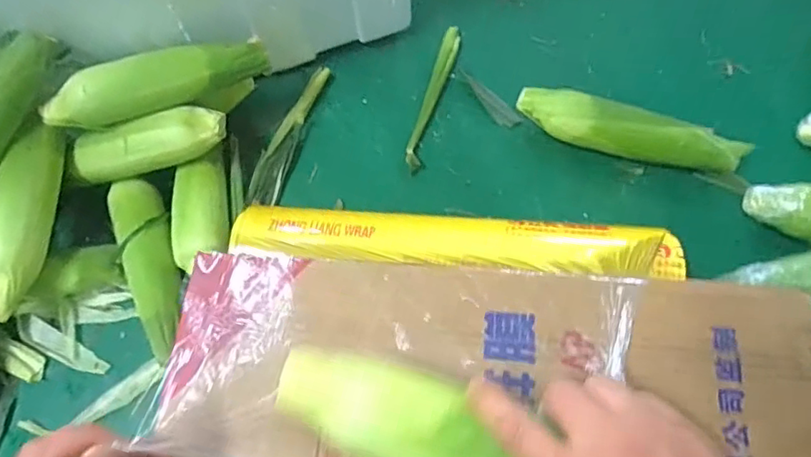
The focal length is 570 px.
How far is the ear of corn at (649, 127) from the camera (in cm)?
63.3
